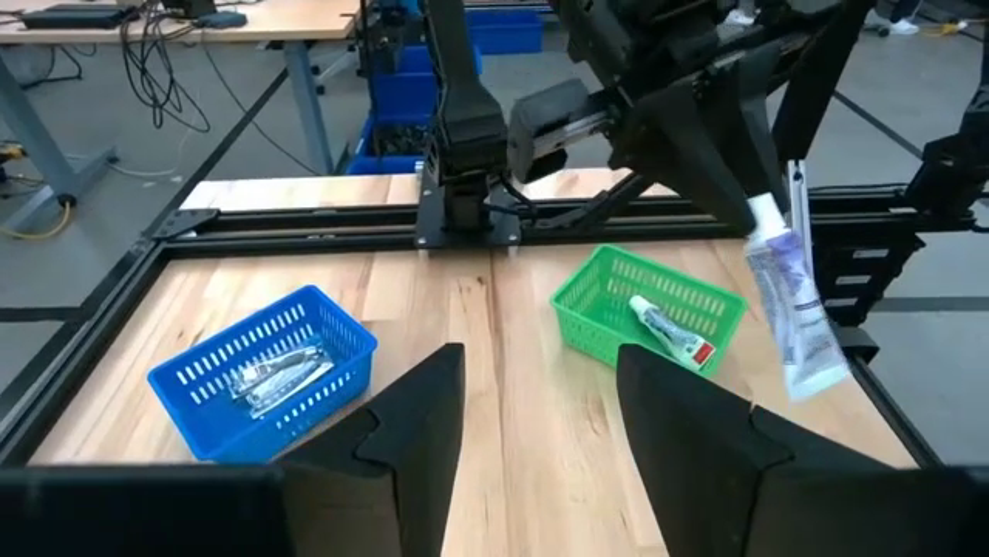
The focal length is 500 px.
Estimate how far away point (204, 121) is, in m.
2.841
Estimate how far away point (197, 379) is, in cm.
42.7
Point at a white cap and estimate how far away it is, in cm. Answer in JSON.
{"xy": [770, 226], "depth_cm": 23.0}
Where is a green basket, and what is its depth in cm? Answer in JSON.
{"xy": [615, 276], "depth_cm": 53.0}
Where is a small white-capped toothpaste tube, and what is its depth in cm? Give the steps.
Position in the image: (815, 364)
Edges: (761, 194), (821, 390)
Size in pixels = √((821 - 761)² + (390 - 194)²) = 205 px
Real size ≈ 10.0 cm
Depth = focal length × real size / size in pixels = 500 × 10.0 / 205 = 24.4 cm
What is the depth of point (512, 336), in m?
0.505
